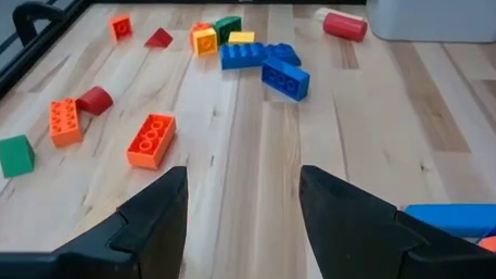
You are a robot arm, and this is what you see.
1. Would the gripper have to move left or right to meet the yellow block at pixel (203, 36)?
left
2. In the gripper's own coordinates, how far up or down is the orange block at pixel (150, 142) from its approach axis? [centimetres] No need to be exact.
9 centimeters down
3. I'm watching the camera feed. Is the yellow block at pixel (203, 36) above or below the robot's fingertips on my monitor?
above
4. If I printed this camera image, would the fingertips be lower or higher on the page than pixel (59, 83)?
lower
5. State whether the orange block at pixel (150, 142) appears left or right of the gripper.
left
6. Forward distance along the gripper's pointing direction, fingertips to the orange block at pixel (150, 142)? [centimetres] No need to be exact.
about 25 centimeters
